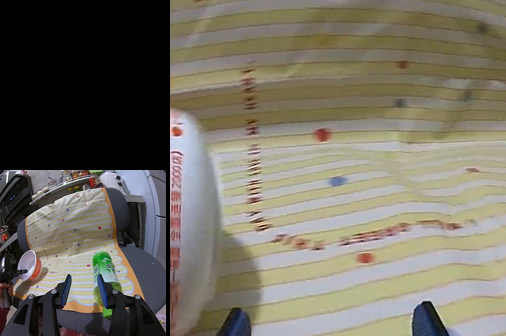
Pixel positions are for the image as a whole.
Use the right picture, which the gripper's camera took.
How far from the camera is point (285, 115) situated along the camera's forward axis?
354mm

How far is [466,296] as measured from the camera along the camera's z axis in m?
0.180

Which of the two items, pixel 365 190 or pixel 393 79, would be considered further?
pixel 393 79

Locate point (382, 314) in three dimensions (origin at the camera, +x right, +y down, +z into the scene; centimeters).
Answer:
(2.4, 7.8, 17.3)

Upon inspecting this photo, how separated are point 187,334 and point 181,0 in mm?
292

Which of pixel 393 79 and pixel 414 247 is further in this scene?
pixel 393 79

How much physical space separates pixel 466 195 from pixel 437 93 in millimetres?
141

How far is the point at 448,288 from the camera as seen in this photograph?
0.186 metres

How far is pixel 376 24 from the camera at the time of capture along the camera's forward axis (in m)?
0.316

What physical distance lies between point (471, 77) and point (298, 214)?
0.255 meters

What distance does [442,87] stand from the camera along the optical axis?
364 mm

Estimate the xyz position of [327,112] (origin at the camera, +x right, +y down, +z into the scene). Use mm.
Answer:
(-11, -59, 360)

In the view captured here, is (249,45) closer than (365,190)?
No

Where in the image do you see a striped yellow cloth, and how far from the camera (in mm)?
[360,76], 342 mm

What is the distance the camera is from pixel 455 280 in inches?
7.50

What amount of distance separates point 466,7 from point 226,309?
0.352 m

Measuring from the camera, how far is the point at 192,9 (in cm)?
28.8

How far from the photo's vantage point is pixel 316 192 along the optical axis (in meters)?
0.279
